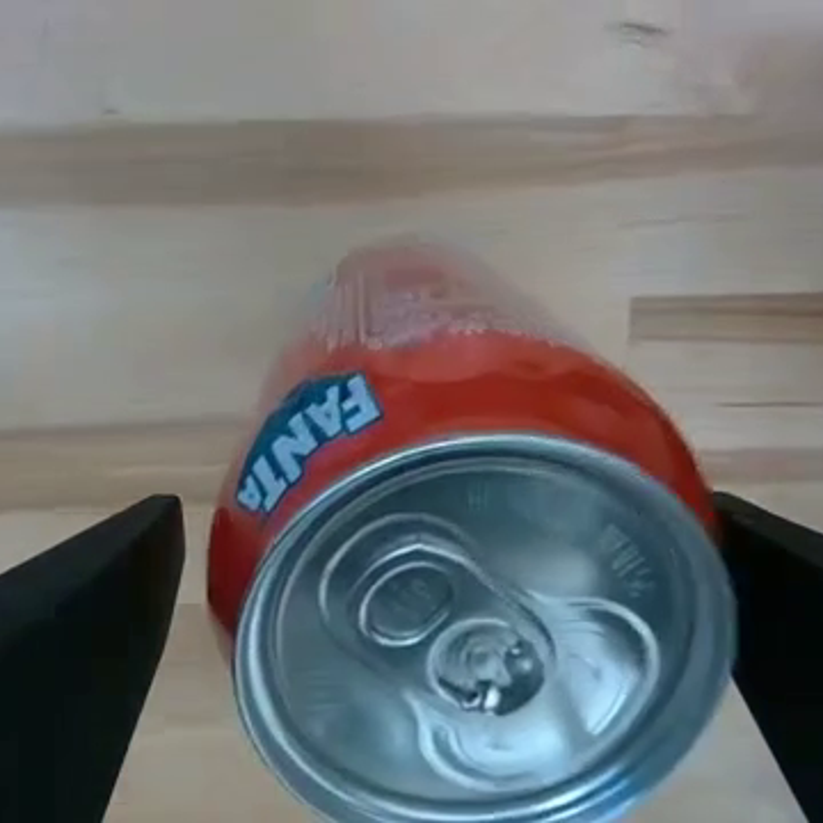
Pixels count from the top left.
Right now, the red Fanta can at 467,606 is 2.6 centimetres from the gripper tips.
